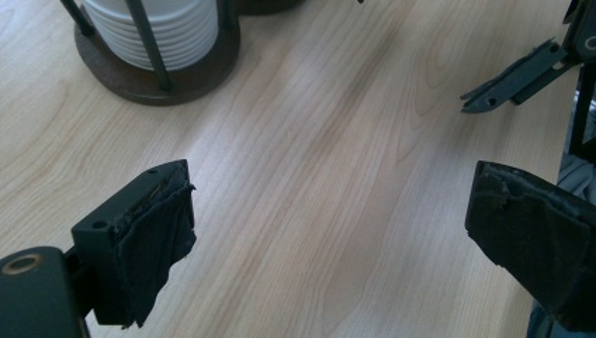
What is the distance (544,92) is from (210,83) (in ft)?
0.951

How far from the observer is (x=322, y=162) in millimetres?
214

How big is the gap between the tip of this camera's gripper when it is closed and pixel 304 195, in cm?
9.2

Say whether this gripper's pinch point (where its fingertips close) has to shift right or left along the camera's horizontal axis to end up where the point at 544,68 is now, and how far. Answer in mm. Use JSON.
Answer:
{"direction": "right", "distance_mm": 91}

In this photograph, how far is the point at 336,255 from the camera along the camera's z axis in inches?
7.73

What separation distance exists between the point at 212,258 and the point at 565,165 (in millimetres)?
320

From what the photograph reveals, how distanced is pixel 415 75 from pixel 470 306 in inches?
6.97

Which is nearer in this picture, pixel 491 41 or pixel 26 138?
pixel 26 138

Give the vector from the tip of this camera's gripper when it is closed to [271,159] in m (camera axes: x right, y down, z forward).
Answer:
(-0.027, -0.014, 0.094)

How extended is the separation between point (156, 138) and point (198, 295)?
101 mm

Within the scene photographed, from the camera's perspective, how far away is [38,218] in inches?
6.78

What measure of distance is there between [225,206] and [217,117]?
0.062 m

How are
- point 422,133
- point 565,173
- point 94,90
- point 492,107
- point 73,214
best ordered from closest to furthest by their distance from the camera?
point 492,107
point 73,214
point 94,90
point 422,133
point 565,173

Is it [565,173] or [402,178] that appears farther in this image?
[565,173]

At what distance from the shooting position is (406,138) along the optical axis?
23.2 centimetres

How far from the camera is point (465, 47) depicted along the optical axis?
0.272m

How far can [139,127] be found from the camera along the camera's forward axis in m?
0.199

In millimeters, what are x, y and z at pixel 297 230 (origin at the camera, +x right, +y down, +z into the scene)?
(-1, 39, 197)

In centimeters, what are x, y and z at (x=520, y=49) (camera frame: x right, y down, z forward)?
(20.9, -11.2, 28.4)

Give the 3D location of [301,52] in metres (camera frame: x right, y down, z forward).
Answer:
(0.003, -0.091, 0.239)

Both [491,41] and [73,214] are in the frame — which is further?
[491,41]

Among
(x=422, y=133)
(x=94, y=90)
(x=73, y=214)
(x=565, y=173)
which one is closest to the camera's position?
(x=73, y=214)

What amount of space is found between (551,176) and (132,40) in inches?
12.58

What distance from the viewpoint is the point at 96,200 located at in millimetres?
180

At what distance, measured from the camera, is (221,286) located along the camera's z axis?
0.179 metres

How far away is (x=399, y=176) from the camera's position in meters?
0.221

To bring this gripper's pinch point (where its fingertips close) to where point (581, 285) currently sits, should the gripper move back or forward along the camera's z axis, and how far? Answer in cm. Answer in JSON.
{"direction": "back", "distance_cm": 5.0}
